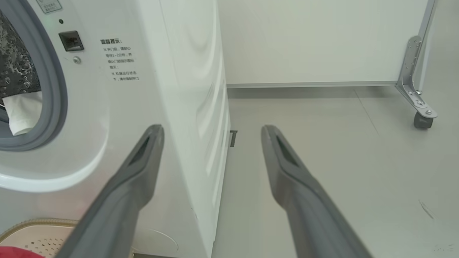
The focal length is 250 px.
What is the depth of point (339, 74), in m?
0.85
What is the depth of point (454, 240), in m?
0.47
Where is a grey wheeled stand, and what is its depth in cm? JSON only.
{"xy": [427, 114], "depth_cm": 71.6}
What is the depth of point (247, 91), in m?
1.09
